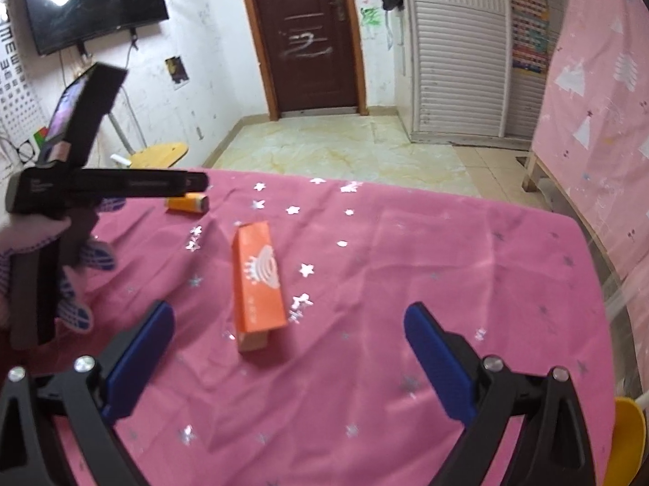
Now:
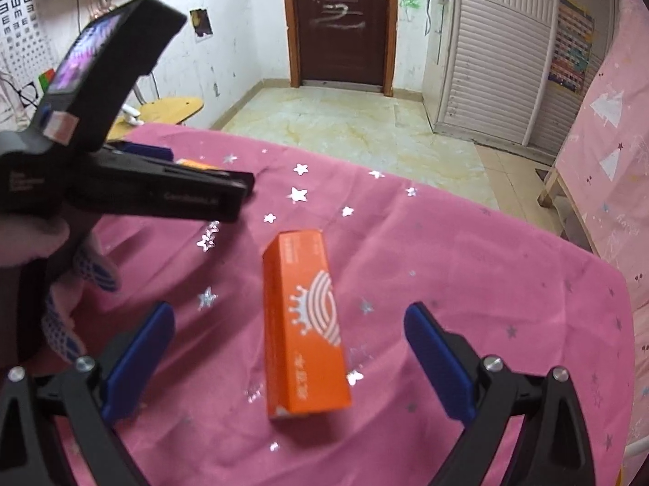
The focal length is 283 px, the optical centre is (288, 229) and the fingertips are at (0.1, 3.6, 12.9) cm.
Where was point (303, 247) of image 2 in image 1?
[254, 233]
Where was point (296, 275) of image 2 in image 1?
[250, 250]
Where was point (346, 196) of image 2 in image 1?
[293, 199]
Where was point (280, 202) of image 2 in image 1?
[244, 212]
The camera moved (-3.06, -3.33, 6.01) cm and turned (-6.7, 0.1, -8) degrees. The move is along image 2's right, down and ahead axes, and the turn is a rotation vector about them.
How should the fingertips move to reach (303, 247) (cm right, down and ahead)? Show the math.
Match in image 1: (254, 233)
Lens distortion: small
With the camera's turn undone = (254, 233) rotated by (6.7, -0.1, 8) degrees = (255, 195)
Shift in y = 195 - 247 = -52 px
Pixels from centre = 195 - 229 = -34 px
Depth = (focal length × move down - pixels from centre × move ahead) / shift = (283 × (-3.33) - (-34) × 6.01) / (-52) = (-942.39 - (-204.34)) / (-52) = -738.05 / (-52) = 14.2 cm
Right of the camera = (x - centre x) × depth / focal length = (303 - 288) × 14.2 / 283 = 0.8 cm
Down from the camera = (y - centre y) × depth / focal length = (247 - 229) × 14.2 / 283 = 0.9 cm
From the fingertips = (right, down, depth) - fingertips = (0.8, 0.9, 14.2) - (0.1, 3.6, 12.9) = (0.7, -2.7, 1.3) cm
Is that point where the fingertips would close? no
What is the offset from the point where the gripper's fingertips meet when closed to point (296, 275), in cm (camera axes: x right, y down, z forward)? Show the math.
Match in image 1: (250, 250)
Lens distortion: small
With the camera's turn undone = (250, 250) rotated by (6.7, -0.1, 8) degrees = (249, 211)
Shift in y = 211 - 275 = -64 px
Pixels from centre = 211 - 229 = -18 px
Depth = (focal length × move down - pixels from centre × move ahead) / shift = (283 × (-3.33) - (-18) × 6.01) / (-64) = (-942.39 - (-108.18)) / (-64) = -834.21 / (-64) = 13.0 cm
Right of the camera = (x - centre x) × depth / focal length = (296 - 288) × 13.0 / 283 = 0.4 cm
Down from the camera = (y - centre y) × depth / focal length = (275 - 229) × 13.0 / 283 = 2.1 cm
From the fingertips = (right, down, depth) - fingertips = (0.4, 2.1, 13.0) - (0.1, 3.6, 12.9) = (0.3, -1.5, 0.1) cm
Is that point where the fingertips would close? maybe
